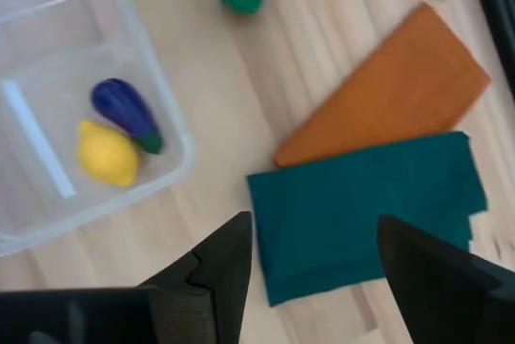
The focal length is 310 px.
### Would a small leftward step of the gripper, as seen by the wrist camera, shrink its side-to-side gap to the white strip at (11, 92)?
Yes

### As the wrist camera sees it, which direction, right or left, takes the gripper away from contact with the yellow lemon?
Right

### With the photo rotated by one half turn, is the yellow lemon to the right or left of the white strip?
Left

